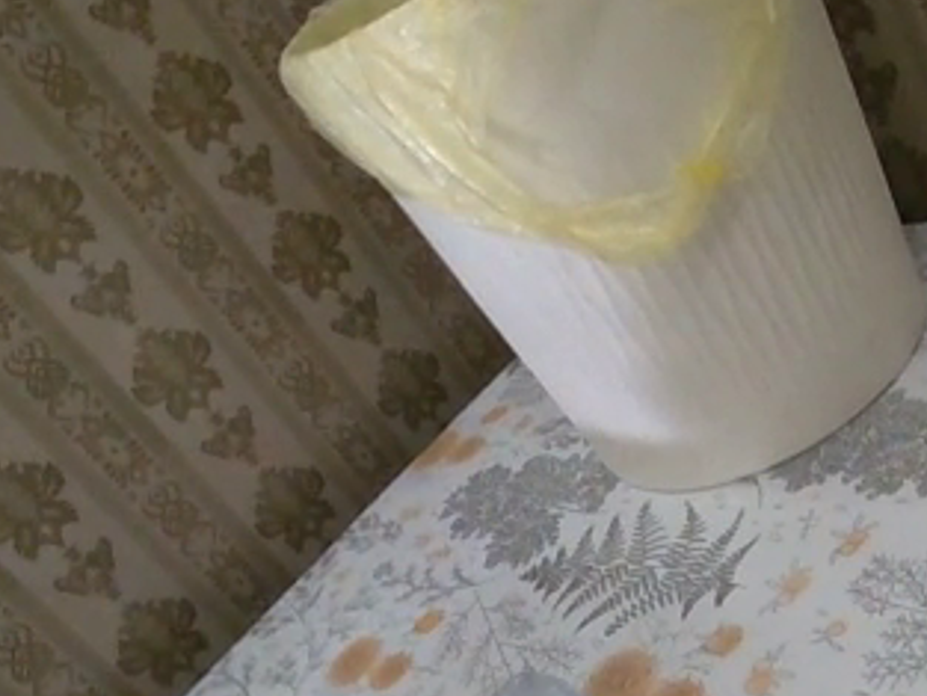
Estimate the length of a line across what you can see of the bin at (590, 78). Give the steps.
Actual size ≈ 21.9 cm
Edge pixels: (476, 297), (828, 22)
Size in the image = √((828 - 476)² + (297 - 22)²) = 447 px
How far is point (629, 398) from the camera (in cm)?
61.7
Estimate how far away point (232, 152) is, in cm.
84.6
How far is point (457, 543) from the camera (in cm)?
75.8
